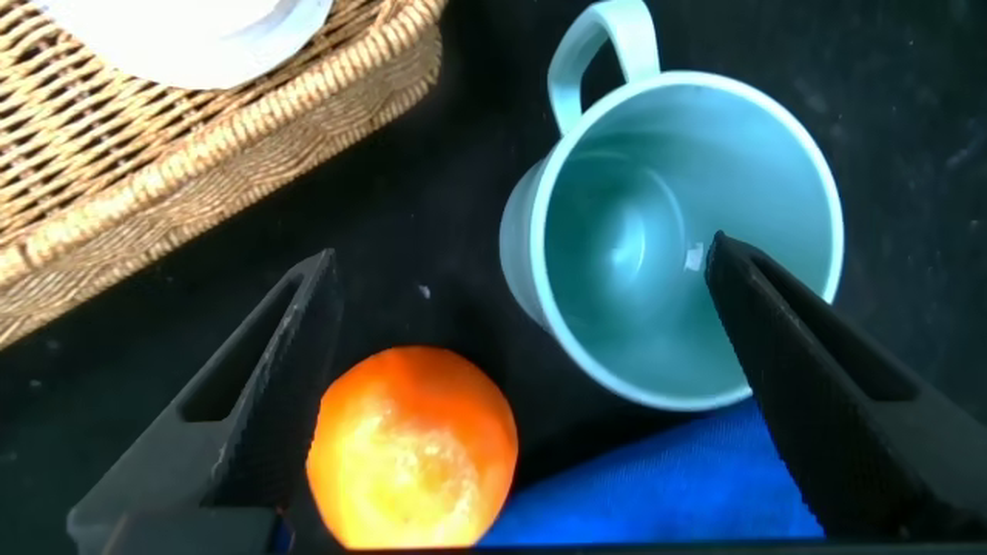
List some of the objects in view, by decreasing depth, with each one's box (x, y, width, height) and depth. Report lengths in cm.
1. light blue mug: [500, 0, 344, 410]; 19.6 cm
2. blue cloth: [481, 401, 343, 146]; 19.5 cm
3. wicker basket: [0, 0, 446, 347]; 18.4 cm
4. orange fruit: [307, 347, 211, 202]; 15.4 cm

